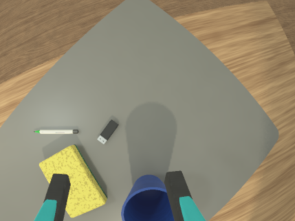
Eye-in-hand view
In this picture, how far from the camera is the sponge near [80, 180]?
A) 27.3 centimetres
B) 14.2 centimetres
A
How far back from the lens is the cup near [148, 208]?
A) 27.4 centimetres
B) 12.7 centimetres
A
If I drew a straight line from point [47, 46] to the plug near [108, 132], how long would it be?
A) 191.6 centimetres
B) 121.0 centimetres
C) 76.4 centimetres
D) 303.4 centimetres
B
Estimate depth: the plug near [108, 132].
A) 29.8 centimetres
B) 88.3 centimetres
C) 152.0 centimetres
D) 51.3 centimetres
A
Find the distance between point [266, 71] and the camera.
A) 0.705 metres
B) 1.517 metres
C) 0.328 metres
C
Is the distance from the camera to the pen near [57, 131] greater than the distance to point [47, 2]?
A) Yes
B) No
B
